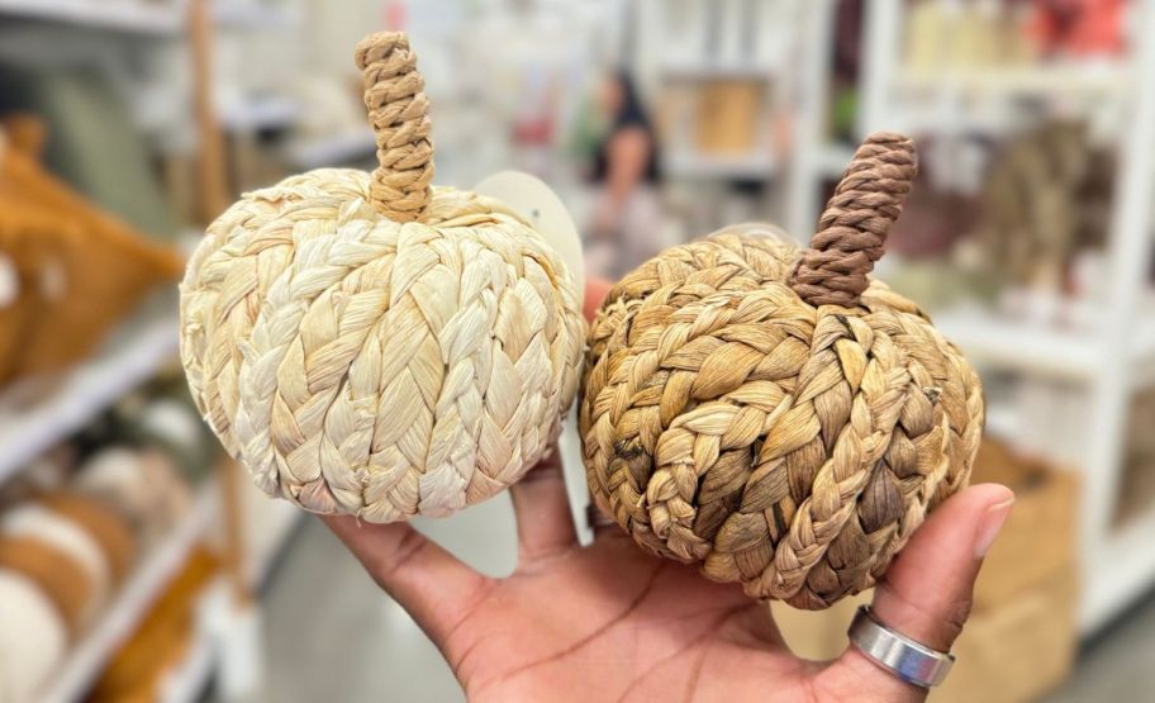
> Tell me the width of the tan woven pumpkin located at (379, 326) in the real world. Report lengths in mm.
I'd put it at 100 millimetres.
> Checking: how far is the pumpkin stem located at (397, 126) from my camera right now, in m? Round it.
It's 0.34 metres away.
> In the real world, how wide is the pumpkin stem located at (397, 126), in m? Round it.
Around 0.01 metres, I'd say.
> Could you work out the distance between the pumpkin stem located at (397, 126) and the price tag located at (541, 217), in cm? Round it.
~6 centimetres
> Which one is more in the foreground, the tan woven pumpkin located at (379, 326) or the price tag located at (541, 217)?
That's the tan woven pumpkin.
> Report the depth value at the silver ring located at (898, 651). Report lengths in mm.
It's roughly 345 millimetres from the lens.
